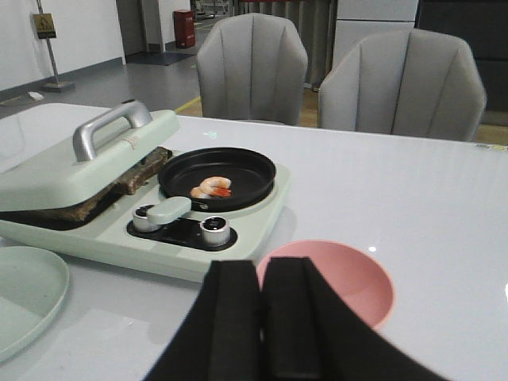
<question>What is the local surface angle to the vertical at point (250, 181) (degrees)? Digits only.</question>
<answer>87</answer>
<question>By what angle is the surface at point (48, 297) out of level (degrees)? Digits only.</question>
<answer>3</answer>
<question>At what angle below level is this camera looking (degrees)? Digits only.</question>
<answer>29</answer>
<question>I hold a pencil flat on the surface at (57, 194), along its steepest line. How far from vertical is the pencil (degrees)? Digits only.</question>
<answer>14</answer>
